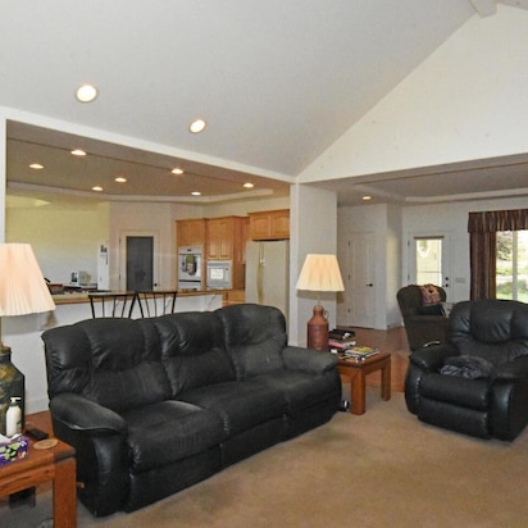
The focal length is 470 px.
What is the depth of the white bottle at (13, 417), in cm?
212.5
